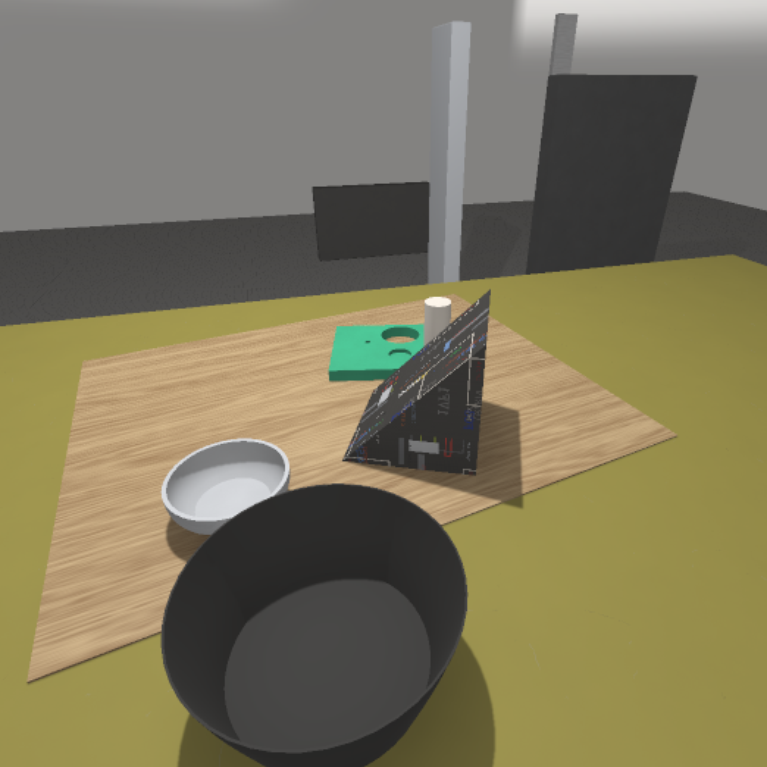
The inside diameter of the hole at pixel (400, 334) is 2.0 inches.
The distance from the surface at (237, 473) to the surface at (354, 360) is 8.4 inches.
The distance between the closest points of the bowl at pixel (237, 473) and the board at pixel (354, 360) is 6.4 inches.
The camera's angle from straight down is 59°.
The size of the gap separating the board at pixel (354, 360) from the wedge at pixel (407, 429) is 0.9 inches.
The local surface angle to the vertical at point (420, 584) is 16°.
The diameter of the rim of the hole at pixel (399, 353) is 1.1 inches.
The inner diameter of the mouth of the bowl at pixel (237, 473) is 3.5 inches.
